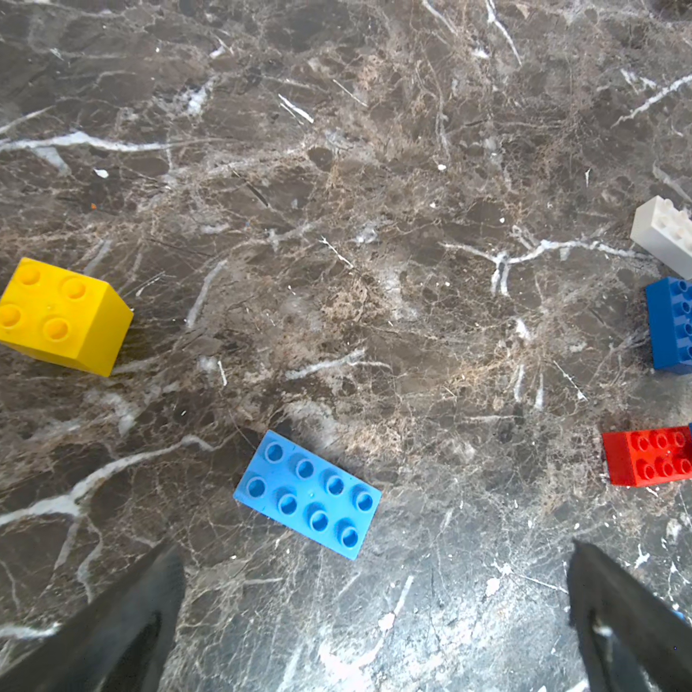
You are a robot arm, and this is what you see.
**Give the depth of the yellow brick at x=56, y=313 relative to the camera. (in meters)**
0.150 meters

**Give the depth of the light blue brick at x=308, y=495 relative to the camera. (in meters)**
0.180 meters

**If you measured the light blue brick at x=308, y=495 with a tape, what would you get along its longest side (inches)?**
2.5 inches

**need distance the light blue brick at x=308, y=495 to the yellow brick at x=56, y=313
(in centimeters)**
12.4 centimeters

